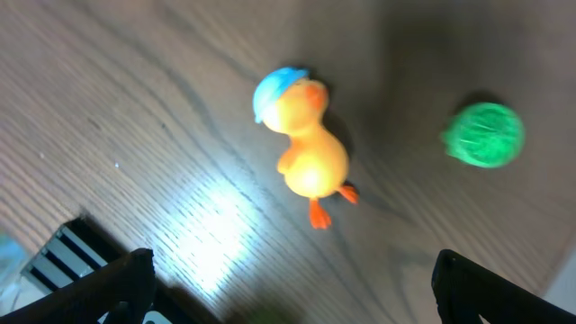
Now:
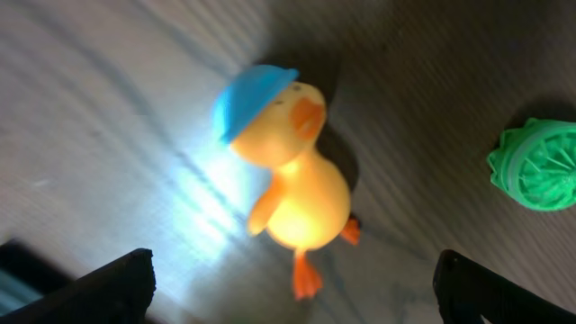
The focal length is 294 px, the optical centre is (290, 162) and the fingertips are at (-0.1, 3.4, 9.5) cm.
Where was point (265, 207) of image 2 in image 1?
[287, 161]
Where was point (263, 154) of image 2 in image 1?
[284, 121]
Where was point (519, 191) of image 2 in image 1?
[465, 151]
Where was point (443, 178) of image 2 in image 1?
[414, 153]
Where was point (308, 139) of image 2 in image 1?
[316, 109]
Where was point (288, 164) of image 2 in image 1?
[302, 129]
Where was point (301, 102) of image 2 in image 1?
[311, 85]
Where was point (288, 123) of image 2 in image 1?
[303, 95]
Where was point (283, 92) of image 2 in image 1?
[300, 79]
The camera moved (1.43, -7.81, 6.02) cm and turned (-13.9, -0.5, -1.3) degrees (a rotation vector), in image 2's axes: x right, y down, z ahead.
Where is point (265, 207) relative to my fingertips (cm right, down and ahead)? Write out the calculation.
Same point in image 1: (287, 161)
Lens distortion: small
Without the rotation = (287, 161) rotated by (13.9, 0.5, 1.3) degrees = (290, 88)
Disparity in y = 88 - 207 = -119 px
Pixels from centre = 88 - 162 = -74 px
Depth = (focal length * move down - pixels from centre * move ahead) / disparity = (294 * (-7.81) - (-74) * 6.02) / (-119) = (-2296.14 - (-445.48)) / (-119) = -1850.66 / (-119) = 15.6 cm
Right of the camera = (x - centre x) * depth / focal length = (265 - 290) * 15.6 / 294 = -1.3 cm
Down from the camera = (y - centre y) * depth / focal length = (207 - 162) * 15.6 / 294 = 2.4 cm
Offset = (right, down, depth) - fingertips = (-1.3, 2.4, 15.6) - (-0.1, 3.4, 9.5) = (-1.2, -1.0, 6.1) cm
Between the fingers? no
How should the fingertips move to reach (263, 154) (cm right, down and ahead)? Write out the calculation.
Same point in image 1: (284, 121)
Lens distortion: small
Without the rotation = (284, 121) rotated by (13.9, 0.5, 1.3) degrees = (288, 44)
Disparity in y = 44 - 154 = -110 px
Pixels from centre = 44 - 162 = -118 px
Depth = (focal length * move down - pixels from centre * move ahead) / disparity = (294 * (-7.81) - (-118) * 6.02) / (-110) = (-2296.14 - (-710.36)) / (-110) = -1585.78 / (-110) = 14.4 cm
Right of the camera = (x - centre x) * depth / focal length = (263 - 290) * 14.4 / 294 = -1.3 cm
Down from the camera = (y - centre y) * depth / focal length = (154 - 162) * 14.4 / 294 = -0.4 cm
Offset = (right, down, depth) - fingertips = (-1.3, -0.4, 14.4) - (-0.1, 3.4, 9.5) = (-1.2, -3.8, 4.9) cm
Between the fingers? no
